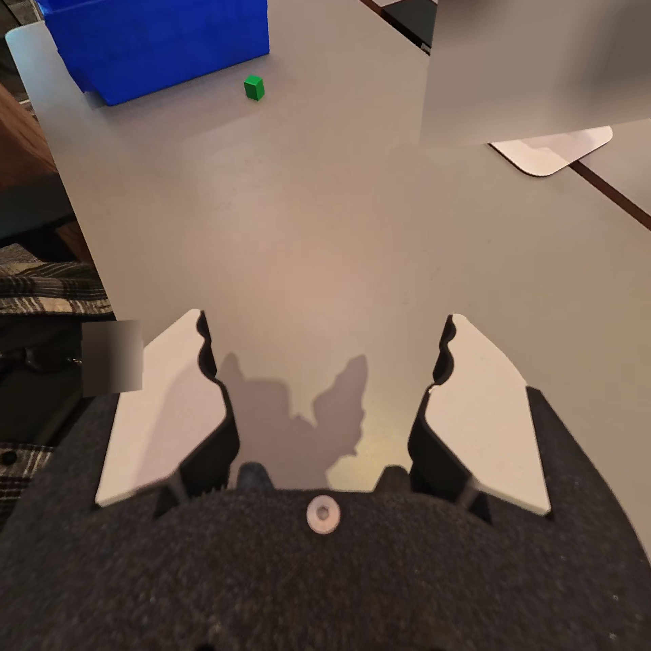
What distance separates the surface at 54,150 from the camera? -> 372 mm
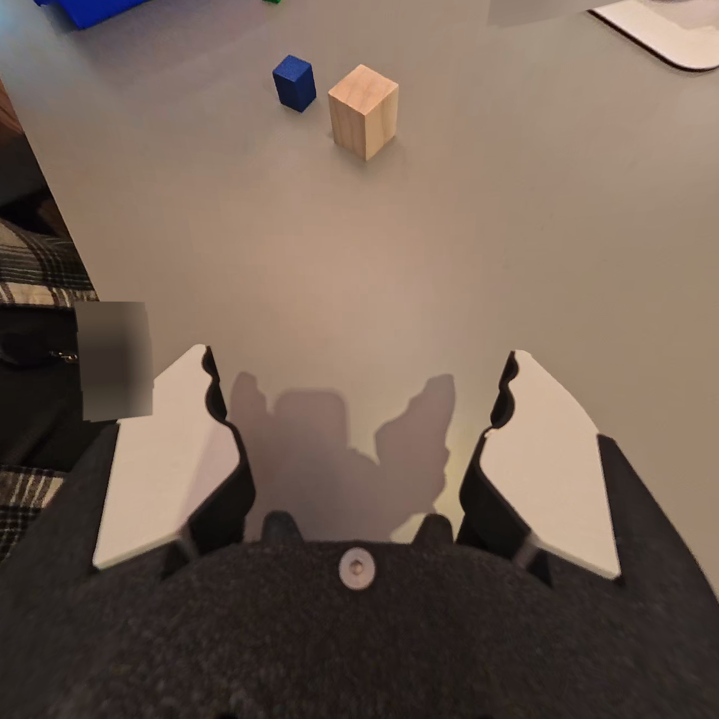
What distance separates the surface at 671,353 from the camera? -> 199 mm
